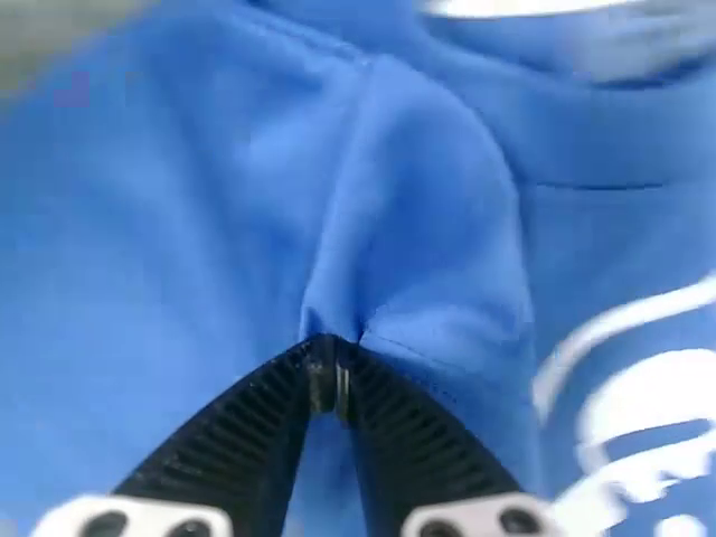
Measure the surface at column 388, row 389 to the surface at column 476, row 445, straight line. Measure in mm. Around 24 millimeters, point to point.
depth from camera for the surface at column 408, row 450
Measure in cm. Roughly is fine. That's 9 centimeters.
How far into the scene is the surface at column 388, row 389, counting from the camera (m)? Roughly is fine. 0.11 meters.
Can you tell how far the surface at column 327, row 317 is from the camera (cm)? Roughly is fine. 13 centimeters, roughly.
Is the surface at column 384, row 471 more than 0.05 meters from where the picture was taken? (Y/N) Y
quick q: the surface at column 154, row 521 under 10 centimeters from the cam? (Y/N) Y
